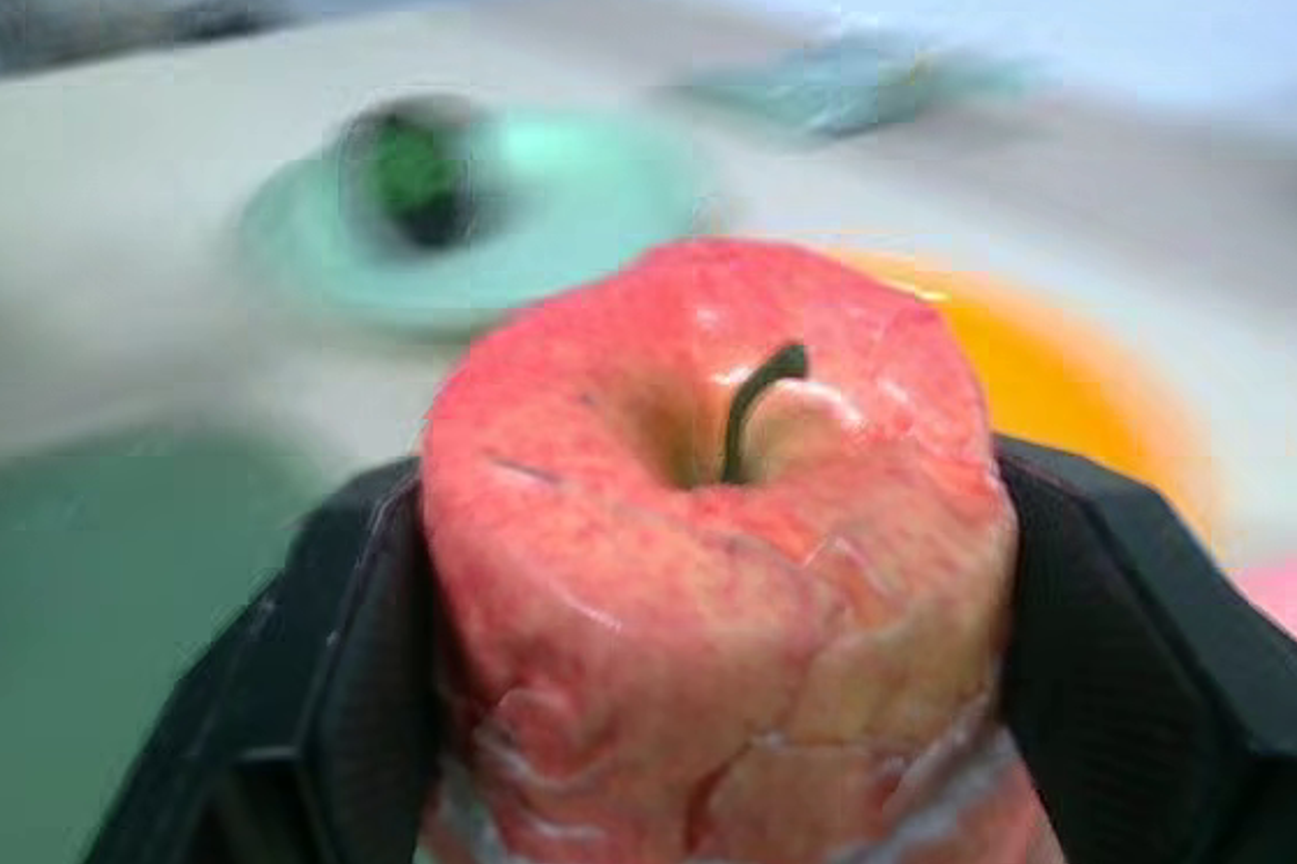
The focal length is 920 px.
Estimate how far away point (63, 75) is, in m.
0.654
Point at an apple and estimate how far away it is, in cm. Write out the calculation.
Pixel: (719, 513)
Edges: (445, 613), (1008, 601)
Size in the image = sqrt((1008 - 445)**2 + (613 - 601)**2) = 563 px
True size ~ 4.6 cm
Distance from the camera = focal length * true size / size in the image = 920 * 4.6 / 563 = 7.5 cm
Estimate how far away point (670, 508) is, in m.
0.071
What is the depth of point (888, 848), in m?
0.076
